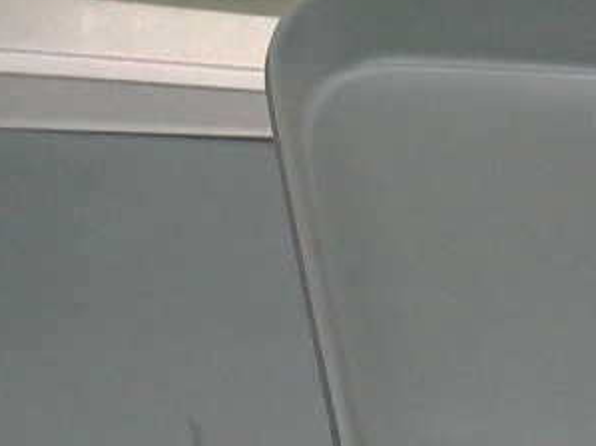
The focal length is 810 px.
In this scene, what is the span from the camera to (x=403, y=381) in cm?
11.5

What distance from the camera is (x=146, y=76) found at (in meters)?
1.222

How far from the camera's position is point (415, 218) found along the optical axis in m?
0.132

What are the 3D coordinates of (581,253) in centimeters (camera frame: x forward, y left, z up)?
(13.2, -4.6, -0.5)

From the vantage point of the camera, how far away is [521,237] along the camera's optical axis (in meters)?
0.133

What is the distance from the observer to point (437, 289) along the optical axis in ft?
0.406

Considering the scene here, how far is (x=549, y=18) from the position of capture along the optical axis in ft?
0.509

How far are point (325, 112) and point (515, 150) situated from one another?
1.35 inches

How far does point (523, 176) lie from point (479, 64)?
27 mm

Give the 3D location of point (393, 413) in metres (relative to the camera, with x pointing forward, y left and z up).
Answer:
(0.113, -0.014, -0.027)

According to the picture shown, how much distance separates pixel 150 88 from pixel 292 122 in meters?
1.147

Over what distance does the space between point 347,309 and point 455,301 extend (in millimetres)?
20

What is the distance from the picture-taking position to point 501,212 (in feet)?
0.446

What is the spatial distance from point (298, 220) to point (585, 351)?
0.174ft

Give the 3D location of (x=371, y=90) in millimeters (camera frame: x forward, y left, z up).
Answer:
(149, -13, 24)

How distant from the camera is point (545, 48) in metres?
0.158

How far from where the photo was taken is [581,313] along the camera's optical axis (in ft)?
0.406

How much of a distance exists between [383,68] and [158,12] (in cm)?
120.2
